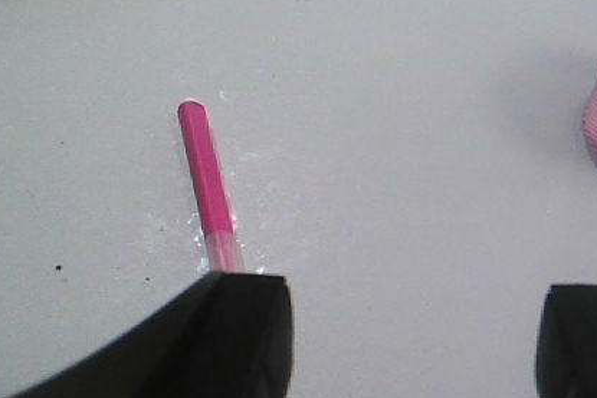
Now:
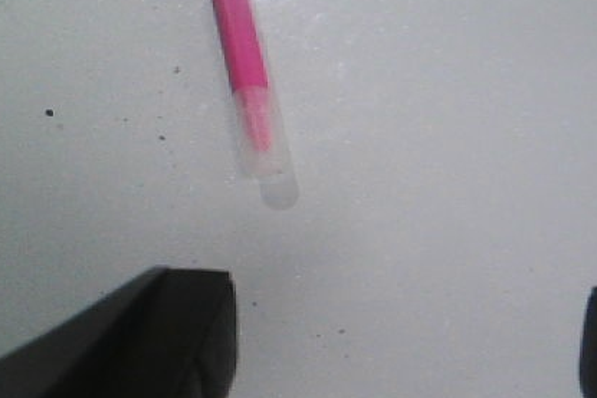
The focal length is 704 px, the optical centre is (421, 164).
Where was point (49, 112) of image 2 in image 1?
[58, 267]
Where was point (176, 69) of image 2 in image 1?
[161, 228]
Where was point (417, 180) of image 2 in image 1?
[352, 295]
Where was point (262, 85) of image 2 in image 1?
[229, 231]
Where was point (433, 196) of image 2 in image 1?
[365, 306]
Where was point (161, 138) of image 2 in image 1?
[147, 279]
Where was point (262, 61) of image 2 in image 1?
[229, 214]
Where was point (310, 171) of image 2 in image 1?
hidden
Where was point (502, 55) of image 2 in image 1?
[412, 201]
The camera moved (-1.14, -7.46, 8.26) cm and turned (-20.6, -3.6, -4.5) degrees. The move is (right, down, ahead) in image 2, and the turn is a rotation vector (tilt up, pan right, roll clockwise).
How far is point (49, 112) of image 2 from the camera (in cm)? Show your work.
Match in image 1: (58, 267)
Lens distortion: small
With the camera's turn undone = (58, 267) rotated by (20.6, 3.6, 4.5) degrees = (109, -15)
Parallax in y = -15 - 112 = -127 px
Pixels from centre = -15 - 164 = -179 px
Depth = (focal length * move down - pixels from centre * move ahead) / parallax = (704 * (-7.46) - (-179) * 8.26) / (-127) = (-5251.84 - (-1478.54)) / (-127) = -3773.3 / (-127) = 29.7 cm
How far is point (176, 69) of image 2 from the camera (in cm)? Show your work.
Match in image 1: (161, 228)
Lens distortion: small
With the camera's turn undone = (161, 228) rotated by (20.6, 3.6, 4.5) degrees = (208, -48)
Parallax in y = -48 - 69 = -117 px
Pixels from centre = -48 - 164 = -212 px
Depth = (focal length * move down - pixels from centre * move ahead) / parallax = (704 * (-7.46) - (-212) * 8.26) / (-117) = (-5251.84 - (-1751.12)) / (-117) = -3500.72 / (-117) = 29.9 cm
